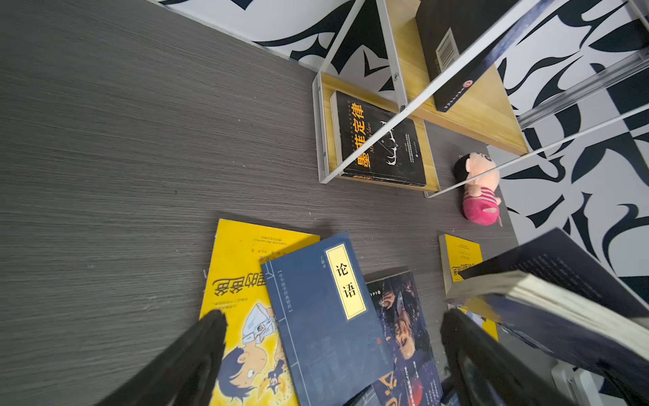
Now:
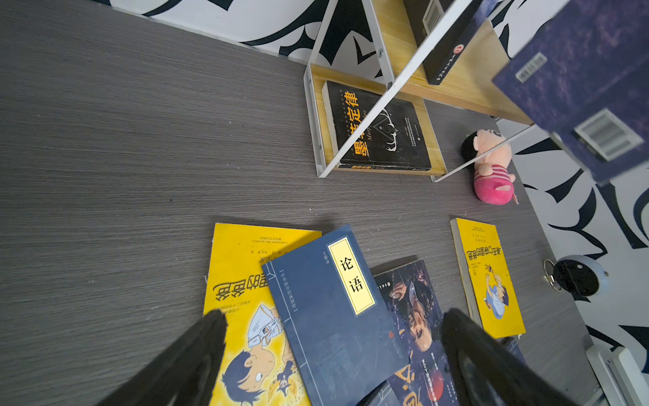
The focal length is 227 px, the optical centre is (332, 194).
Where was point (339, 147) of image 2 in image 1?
[344, 157]
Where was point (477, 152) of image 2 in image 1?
[468, 174]
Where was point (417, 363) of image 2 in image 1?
[400, 370]
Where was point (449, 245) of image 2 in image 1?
[436, 260]
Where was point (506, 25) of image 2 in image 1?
[504, 59]
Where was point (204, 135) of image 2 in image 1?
[212, 130]
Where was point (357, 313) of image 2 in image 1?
[348, 318]
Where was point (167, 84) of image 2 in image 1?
[180, 75]
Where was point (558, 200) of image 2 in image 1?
[537, 225]
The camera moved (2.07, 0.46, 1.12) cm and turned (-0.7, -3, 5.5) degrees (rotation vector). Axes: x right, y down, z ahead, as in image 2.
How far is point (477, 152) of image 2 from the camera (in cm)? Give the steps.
Same point in image 1: (468, 174)
Lens distortion: small
Corrected for the turn = (468, 174) rotated by (0.7, 3, -5.5) degrees = (482, 156)
Shift in x = 482 - 477 = 5 px, too small to triangulate
Depth ≈ 55.9 cm
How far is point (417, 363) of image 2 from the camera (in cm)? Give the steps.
Same point in image 1: (400, 370)
Lens distortion: small, but non-square pixels can throw off triangulation
Depth ≈ 33.2 cm
